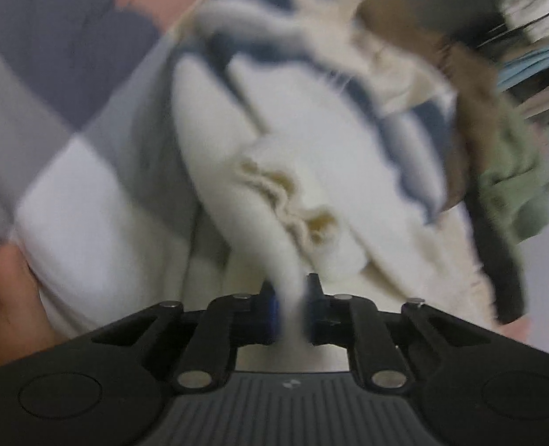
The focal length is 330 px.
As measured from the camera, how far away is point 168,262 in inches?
9.77

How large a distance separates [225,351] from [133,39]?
31.5cm

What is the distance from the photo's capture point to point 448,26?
1819 mm

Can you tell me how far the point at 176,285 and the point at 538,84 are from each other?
2.12 meters

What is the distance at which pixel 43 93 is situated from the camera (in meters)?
0.19

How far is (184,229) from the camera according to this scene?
0.849 feet

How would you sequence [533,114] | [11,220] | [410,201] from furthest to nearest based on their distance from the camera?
1. [533,114]
2. [410,201]
3. [11,220]

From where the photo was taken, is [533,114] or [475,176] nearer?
[475,176]

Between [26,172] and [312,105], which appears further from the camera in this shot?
[312,105]

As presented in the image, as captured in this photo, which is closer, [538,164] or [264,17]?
[264,17]

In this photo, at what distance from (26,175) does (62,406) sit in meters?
0.19

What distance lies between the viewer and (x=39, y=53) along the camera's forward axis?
19.5cm

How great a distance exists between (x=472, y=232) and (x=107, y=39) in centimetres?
82.6

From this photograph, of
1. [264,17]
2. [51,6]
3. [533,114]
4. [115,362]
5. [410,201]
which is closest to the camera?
[115,362]

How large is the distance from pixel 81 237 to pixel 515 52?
1.93m

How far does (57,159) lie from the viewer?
194 mm

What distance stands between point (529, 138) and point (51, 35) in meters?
1.09

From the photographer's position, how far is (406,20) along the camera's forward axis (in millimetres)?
733

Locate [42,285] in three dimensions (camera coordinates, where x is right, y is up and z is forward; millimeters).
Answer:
(-159, -45, 184)

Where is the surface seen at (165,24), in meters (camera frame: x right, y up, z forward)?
(-0.121, 0.211, 0.297)

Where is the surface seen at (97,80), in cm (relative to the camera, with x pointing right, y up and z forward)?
(-15.5, 12.0, 23.8)

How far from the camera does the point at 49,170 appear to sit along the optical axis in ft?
0.62

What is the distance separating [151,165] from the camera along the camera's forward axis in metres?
0.26
